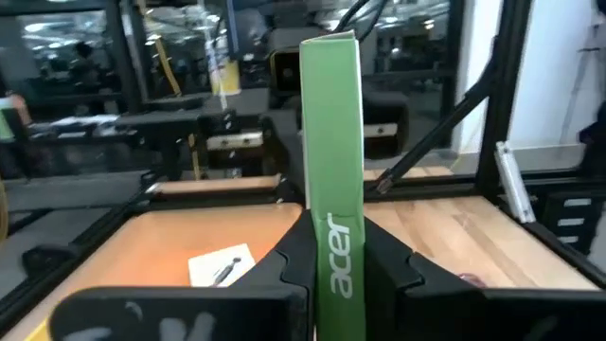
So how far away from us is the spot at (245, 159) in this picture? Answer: About 290 mm from the camera.
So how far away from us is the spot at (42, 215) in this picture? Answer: About 2471 mm from the camera.
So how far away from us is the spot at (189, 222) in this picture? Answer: About 562 mm from the camera.
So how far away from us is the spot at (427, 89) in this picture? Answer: About 3239 mm from the camera.
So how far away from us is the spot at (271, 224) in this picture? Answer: About 539 mm from the camera.
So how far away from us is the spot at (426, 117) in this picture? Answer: About 3338 mm from the camera.
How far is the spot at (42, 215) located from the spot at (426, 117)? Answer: About 3698 mm apart.
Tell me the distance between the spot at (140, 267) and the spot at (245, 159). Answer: Just about 278 mm.
